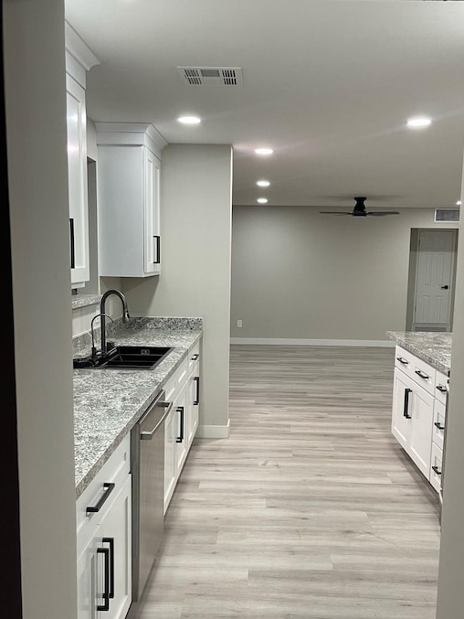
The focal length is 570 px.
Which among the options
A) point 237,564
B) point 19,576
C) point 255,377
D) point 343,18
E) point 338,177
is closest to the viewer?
point 19,576

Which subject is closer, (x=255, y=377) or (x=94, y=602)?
(x=94, y=602)

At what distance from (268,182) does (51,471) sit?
5991 mm

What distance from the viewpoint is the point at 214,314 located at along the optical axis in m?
4.77

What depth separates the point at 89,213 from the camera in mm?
4124

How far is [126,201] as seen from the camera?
4.11m

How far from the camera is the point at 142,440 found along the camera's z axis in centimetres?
229

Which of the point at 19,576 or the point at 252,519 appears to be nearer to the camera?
the point at 19,576

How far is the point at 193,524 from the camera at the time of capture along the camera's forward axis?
3.24 metres

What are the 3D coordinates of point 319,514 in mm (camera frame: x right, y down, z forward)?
(527, 1236, 3408)

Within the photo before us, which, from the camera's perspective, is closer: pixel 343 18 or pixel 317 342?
pixel 343 18

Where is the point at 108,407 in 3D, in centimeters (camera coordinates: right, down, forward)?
(-49, 39, 229)

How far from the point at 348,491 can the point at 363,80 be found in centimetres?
251

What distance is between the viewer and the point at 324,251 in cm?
1000

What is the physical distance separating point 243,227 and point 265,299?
4.30 ft

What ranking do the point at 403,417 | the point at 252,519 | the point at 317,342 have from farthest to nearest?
the point at 317,342 > the point at 403,417 > the point at 252,519

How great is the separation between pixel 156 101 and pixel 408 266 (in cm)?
761

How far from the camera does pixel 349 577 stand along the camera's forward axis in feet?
8.84

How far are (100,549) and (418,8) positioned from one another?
82.0 inches

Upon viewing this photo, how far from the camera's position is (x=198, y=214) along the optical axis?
185 inches

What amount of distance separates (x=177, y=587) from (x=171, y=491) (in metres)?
0.75

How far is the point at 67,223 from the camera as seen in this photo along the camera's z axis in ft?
4.11

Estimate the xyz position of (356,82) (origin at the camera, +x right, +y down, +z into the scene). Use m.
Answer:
(0.61, -1.11, 2.85)
